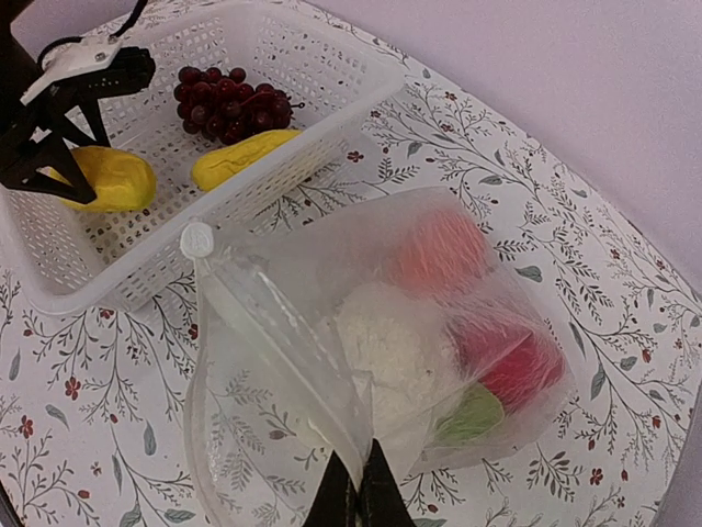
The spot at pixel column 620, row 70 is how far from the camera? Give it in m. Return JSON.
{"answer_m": 0.321}
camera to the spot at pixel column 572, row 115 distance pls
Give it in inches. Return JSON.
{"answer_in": 16.0}
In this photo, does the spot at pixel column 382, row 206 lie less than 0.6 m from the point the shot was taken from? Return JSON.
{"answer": true}
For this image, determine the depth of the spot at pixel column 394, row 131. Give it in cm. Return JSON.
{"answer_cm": 41.5}
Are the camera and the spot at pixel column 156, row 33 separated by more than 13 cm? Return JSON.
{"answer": true}
